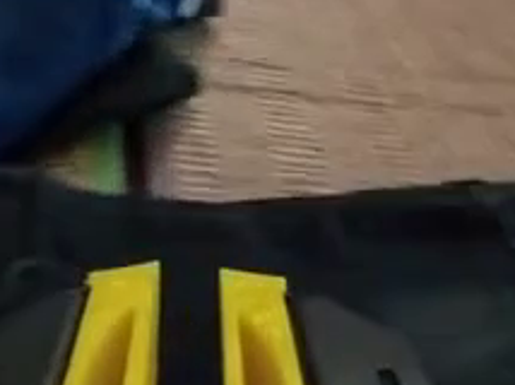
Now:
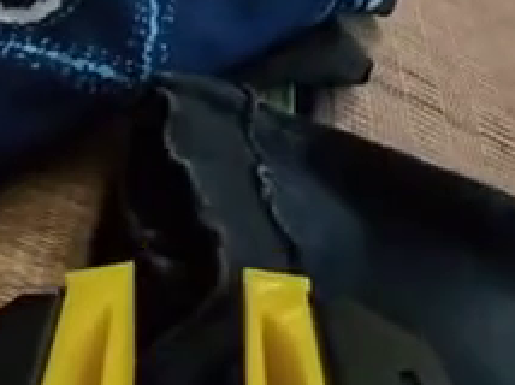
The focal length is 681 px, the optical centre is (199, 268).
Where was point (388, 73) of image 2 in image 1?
[230, 73]
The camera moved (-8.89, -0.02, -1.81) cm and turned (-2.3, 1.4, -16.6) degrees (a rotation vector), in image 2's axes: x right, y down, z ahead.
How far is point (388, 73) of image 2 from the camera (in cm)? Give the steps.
Match in image 1: (230, 73)
Lens distortion: too large to triangulate
Estimated depth ≈ 49.1 cm
